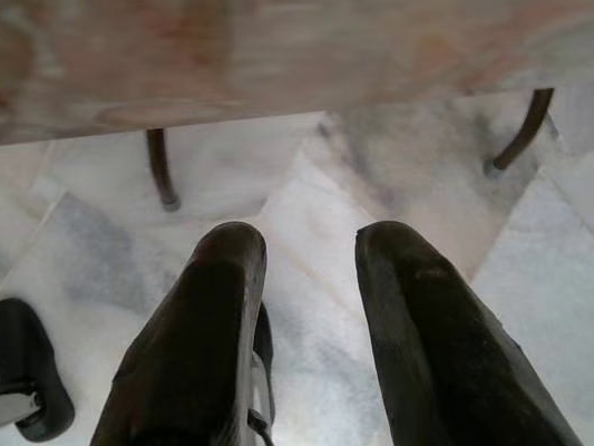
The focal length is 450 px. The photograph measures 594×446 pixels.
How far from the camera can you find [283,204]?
2.140 feet

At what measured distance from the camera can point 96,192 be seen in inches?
24.74

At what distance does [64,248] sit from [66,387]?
0.195 m

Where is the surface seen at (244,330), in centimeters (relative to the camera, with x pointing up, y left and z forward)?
(-1.6, 0.8, 6.8)

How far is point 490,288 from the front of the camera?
68.2cm

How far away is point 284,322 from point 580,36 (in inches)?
19.43

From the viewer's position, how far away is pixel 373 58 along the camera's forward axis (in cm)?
26.9

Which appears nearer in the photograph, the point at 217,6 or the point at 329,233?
the point at 217,6

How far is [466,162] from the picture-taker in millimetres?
672

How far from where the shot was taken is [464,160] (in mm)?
671

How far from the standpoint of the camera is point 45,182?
2.042ft

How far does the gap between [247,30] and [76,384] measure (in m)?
0.600

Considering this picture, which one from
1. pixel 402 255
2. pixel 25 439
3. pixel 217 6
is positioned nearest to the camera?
pixel 402 255

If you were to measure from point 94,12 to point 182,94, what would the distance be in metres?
0.106

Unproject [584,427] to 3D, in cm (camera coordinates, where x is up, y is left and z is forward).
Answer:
(-31.0, -43.6, 70.3)

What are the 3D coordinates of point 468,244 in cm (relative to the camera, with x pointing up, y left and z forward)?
(-3.2, -25.4, 67.6)

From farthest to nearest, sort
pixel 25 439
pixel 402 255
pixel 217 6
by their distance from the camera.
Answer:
1. pixel 25 439
2. pixel 217 6
3. pixel 402 255

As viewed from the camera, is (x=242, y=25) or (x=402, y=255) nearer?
(x=402, y=255)

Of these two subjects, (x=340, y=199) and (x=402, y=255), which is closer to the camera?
(x=402, y=255)

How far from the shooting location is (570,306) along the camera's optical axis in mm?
695

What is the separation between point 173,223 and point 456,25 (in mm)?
491

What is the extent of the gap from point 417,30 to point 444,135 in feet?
1.504

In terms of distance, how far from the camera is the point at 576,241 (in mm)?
693
